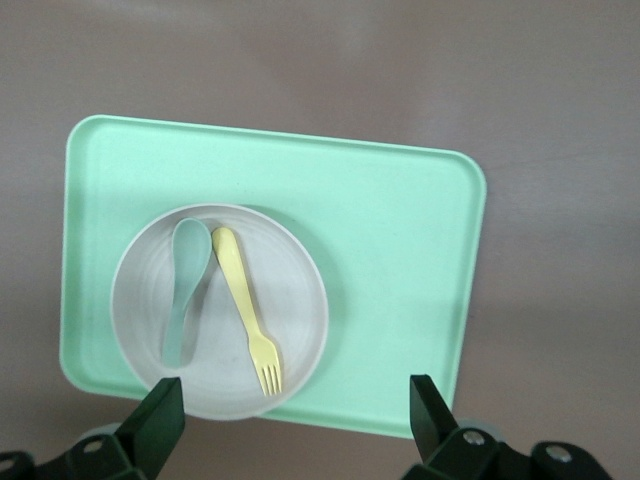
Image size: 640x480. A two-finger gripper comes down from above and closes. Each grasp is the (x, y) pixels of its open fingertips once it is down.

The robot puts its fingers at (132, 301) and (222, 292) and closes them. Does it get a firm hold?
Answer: No

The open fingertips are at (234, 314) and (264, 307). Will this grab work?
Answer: Yes

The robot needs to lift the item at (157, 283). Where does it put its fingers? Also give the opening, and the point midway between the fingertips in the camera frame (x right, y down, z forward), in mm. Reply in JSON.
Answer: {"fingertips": [[213, 308], [274, 291]], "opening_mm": 61, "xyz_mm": [-73, 54, 360]}

